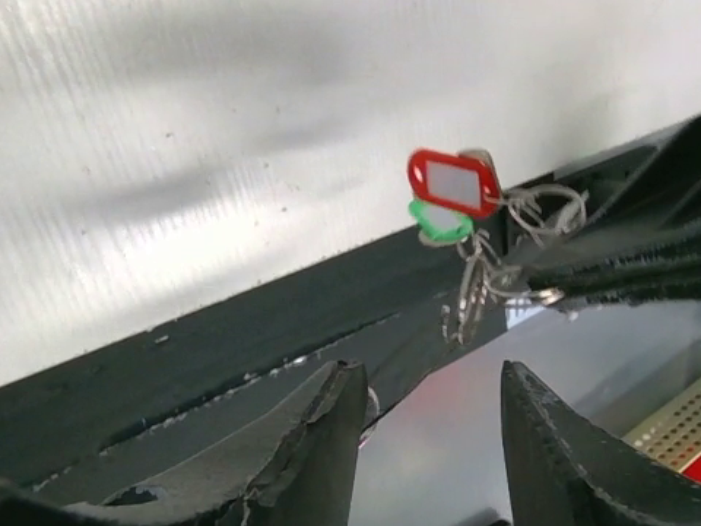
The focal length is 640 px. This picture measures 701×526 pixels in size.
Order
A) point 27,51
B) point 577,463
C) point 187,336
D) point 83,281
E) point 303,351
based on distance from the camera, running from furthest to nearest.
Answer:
point 303,351 > point 187,336 > point 83,281 > point 27,51 > point 577,463

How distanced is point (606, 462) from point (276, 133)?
1.064ft

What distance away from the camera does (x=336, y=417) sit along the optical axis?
11.3cm

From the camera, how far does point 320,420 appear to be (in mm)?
101

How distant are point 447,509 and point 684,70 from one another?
1.530 feet

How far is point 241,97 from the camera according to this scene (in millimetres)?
361

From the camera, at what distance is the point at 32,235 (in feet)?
1.08

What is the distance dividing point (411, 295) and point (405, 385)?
7.5 centimetres

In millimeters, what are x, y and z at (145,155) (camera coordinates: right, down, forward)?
(-104, -54, 344)

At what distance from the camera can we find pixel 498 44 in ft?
1.45

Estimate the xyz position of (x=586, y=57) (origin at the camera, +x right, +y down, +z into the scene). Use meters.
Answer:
(0.188, -0.163, 0.491)

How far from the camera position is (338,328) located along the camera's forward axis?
1.455ft

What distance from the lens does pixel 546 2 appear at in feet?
1.49

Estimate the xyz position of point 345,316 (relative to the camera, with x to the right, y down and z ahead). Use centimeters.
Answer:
(-0.2, 3.7, 44.4)

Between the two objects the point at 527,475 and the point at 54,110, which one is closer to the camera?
the point at 527,475

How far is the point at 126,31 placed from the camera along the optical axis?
32.2 centimetres

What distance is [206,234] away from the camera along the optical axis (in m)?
0.37

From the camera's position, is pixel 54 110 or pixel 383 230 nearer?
pixel 54 110

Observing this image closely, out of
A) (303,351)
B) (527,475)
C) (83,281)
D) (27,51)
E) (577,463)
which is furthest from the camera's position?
(303,351)

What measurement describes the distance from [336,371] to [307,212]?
27.9cm

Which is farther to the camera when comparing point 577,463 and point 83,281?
point 83,281

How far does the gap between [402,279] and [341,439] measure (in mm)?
344

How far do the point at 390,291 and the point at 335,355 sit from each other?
60 mm
